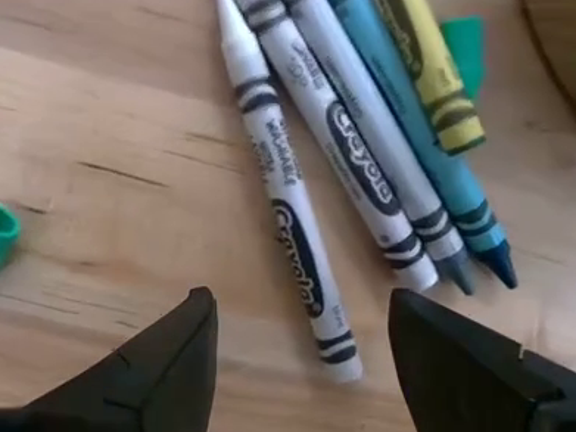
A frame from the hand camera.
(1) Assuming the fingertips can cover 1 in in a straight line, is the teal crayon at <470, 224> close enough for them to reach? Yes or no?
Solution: No.
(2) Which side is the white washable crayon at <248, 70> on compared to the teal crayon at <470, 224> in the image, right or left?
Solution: Left.
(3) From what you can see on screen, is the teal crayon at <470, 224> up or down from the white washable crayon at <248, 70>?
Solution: Down.
